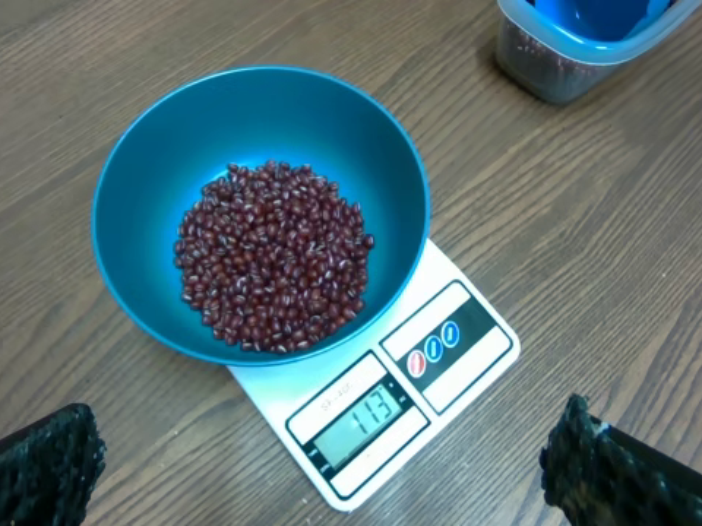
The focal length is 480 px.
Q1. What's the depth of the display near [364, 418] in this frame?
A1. It's roughly 0.276 metres from the lens.

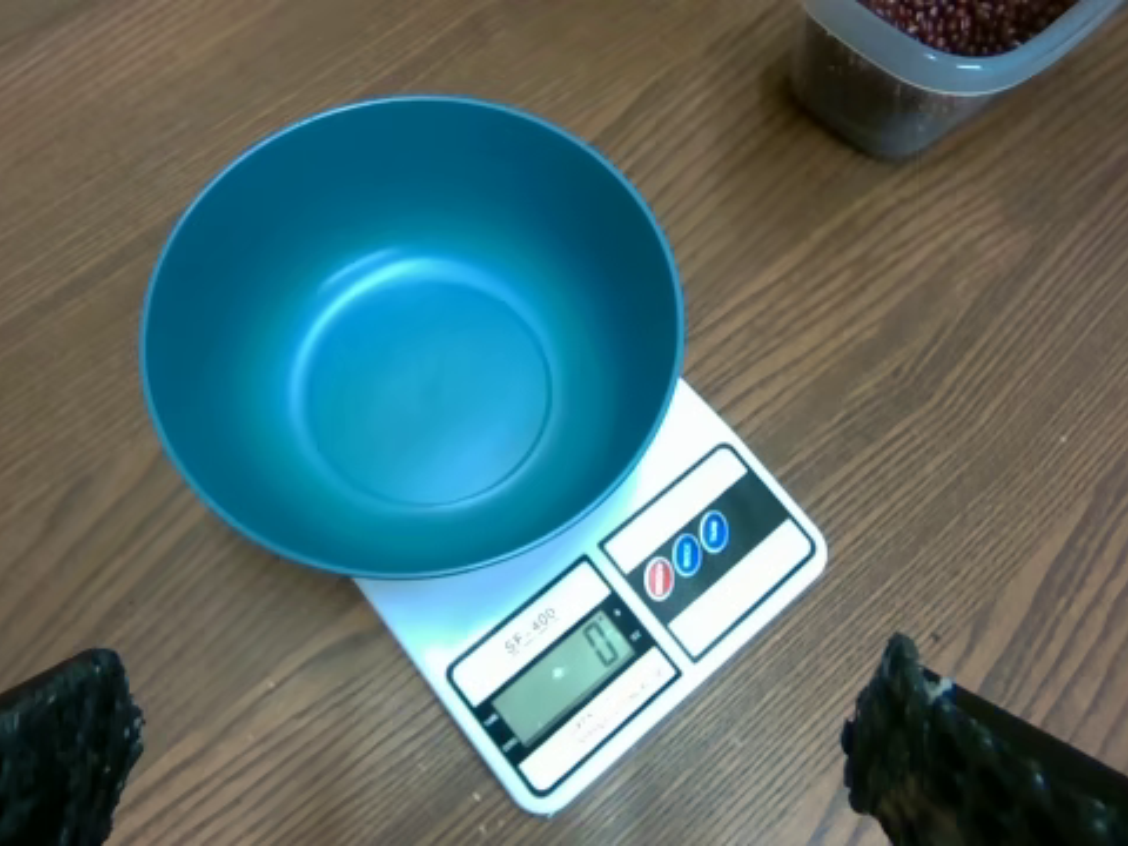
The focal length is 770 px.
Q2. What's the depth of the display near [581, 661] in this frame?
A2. It's roughly 0.276 metres from the lens.

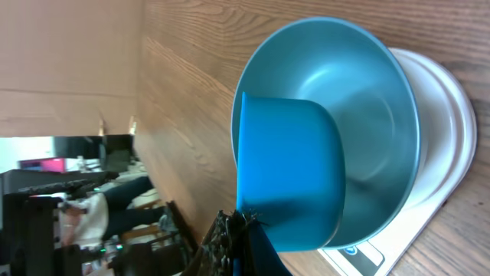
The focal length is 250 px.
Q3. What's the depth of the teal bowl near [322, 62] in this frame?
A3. It's roughly 0.224 metres from the lens.

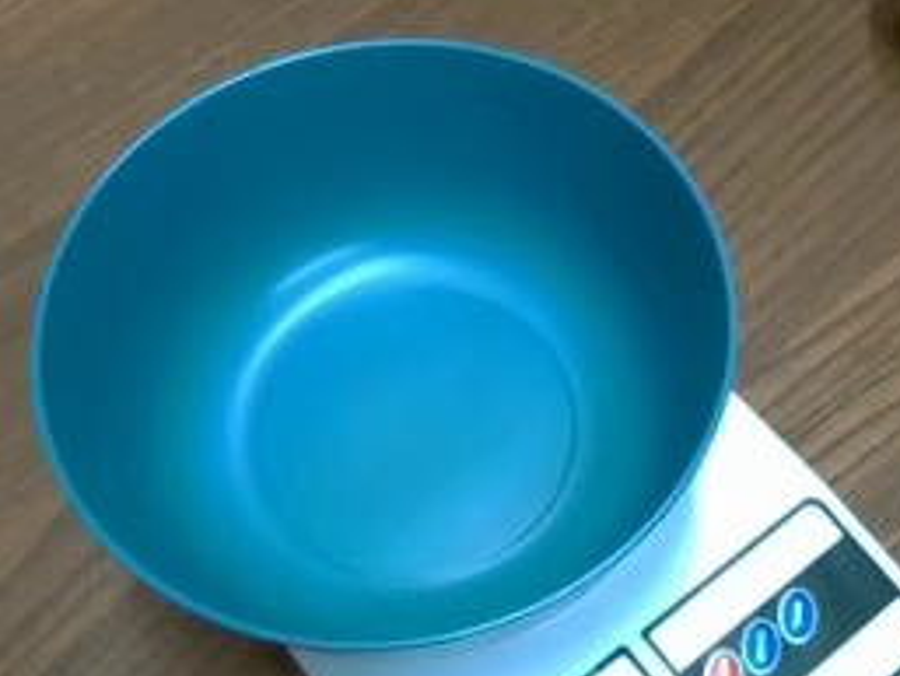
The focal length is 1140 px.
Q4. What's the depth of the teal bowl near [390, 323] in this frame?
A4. It's roughly 0.342 metres from the lens.

